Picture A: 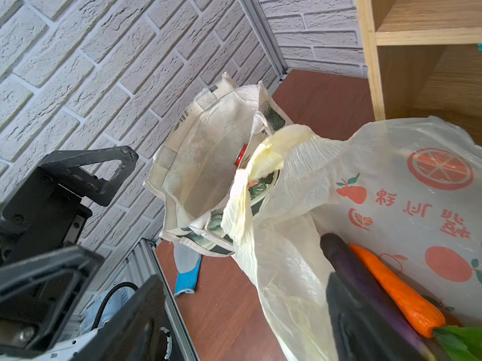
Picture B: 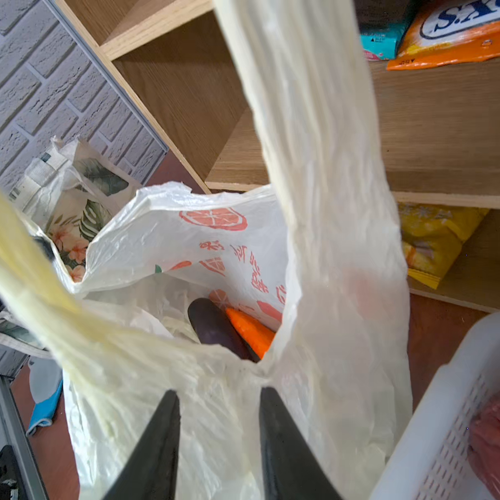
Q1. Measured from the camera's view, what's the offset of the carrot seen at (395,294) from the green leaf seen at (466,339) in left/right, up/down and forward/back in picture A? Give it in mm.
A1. left: 56 millimetres, up: 27 millimetres and forward: 37 millimetres

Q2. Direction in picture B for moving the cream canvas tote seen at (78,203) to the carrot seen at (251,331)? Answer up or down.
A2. down

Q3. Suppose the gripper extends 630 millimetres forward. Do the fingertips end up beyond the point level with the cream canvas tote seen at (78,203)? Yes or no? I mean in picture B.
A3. yes

